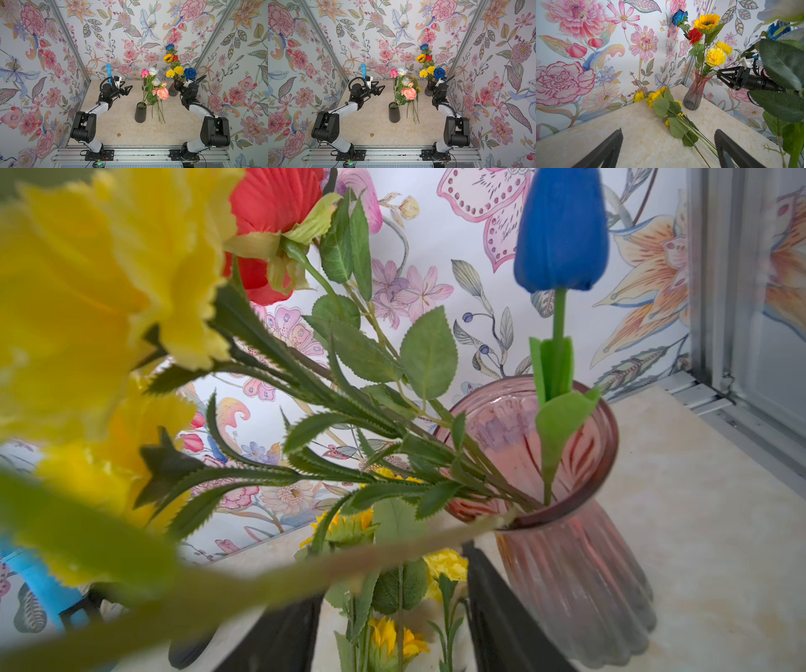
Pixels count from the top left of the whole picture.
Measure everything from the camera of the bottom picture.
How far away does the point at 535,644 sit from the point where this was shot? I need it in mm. 58
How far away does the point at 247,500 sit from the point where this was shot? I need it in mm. 560
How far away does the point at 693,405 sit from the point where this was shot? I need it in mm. 327
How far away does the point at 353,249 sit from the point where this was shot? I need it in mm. 154
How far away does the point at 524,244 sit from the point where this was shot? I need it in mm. 114
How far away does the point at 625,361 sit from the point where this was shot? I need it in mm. 369
